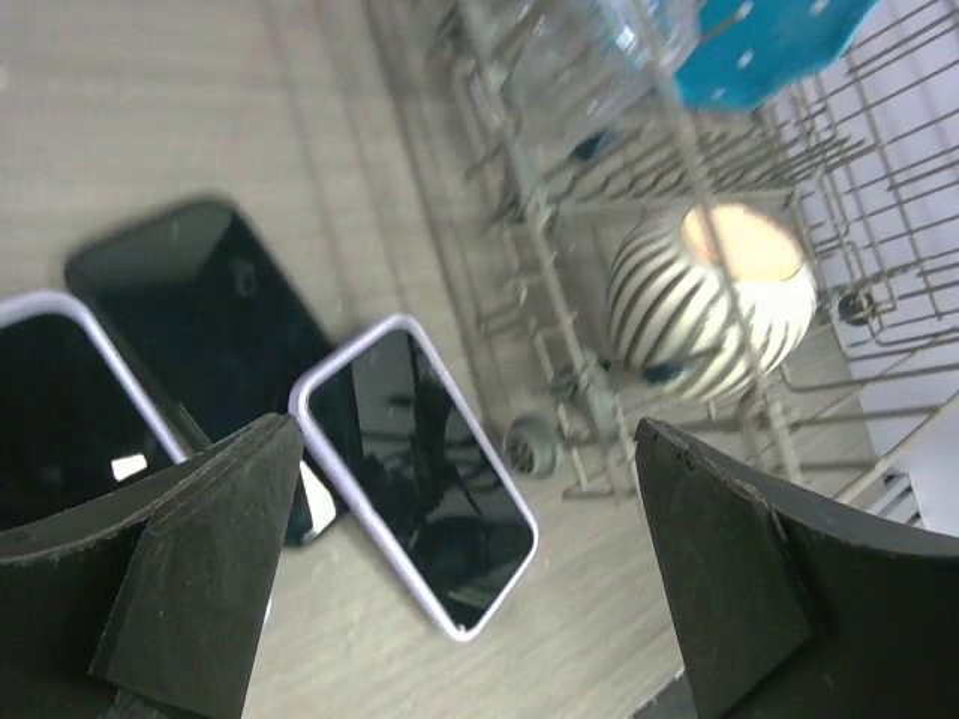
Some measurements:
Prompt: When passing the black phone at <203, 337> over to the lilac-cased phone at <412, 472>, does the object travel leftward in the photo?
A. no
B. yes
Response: A

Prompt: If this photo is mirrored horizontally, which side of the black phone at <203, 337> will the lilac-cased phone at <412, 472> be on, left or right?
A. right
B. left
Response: B

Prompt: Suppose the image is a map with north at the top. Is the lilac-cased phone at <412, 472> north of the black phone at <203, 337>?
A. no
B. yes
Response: A

